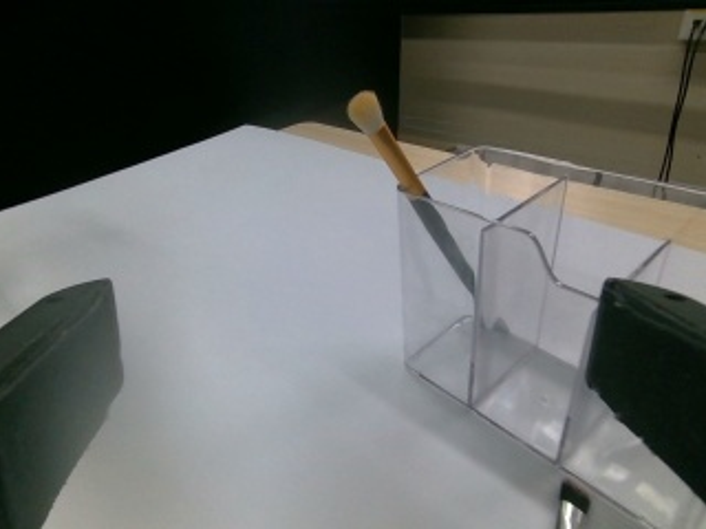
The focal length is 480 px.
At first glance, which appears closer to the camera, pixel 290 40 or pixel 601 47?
pixel 290 40

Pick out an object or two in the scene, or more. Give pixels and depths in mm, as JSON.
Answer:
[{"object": "box", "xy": [526, 320], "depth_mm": 176}]

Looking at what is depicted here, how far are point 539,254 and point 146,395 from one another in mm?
201

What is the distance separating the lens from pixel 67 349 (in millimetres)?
64

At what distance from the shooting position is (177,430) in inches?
8.78

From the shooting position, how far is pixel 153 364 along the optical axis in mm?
262

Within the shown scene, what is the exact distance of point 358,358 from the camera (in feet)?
0.845

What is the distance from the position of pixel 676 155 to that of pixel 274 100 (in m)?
1.037

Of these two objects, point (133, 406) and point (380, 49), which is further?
point (380, 49)

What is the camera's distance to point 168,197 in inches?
18.16

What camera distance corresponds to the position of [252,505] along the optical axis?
19.0cm

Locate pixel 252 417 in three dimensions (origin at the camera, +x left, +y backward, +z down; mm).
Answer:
(49, -228, 74)

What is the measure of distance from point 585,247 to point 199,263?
25.5 centimetres

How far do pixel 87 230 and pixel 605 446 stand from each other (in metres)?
0.419

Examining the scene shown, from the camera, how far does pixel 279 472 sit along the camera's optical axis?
0.202m

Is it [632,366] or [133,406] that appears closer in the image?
[632,366]

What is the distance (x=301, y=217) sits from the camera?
1.318 ft

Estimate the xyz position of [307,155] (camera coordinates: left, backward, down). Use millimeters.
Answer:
(50, -522, -119)
